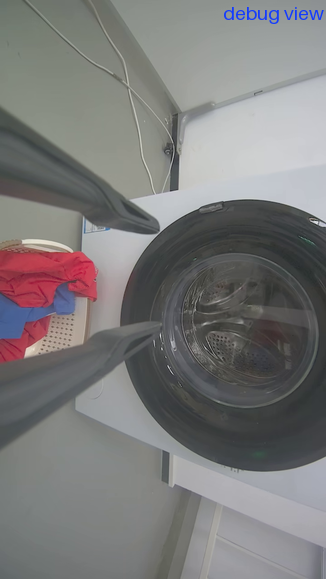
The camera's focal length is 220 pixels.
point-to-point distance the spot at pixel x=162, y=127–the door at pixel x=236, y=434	1325mm.
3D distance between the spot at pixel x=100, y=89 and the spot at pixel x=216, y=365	991mm.
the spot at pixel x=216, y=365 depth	503mm.
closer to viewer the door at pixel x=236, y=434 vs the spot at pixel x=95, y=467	The door at pixel x=236, y=434.
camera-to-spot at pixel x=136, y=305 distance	508mm.
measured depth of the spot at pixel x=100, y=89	770mm.
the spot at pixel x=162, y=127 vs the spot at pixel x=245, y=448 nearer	The spot at pixel x=245, y=448.
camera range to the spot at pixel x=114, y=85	829mm.
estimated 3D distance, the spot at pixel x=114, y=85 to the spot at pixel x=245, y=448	1209mm.
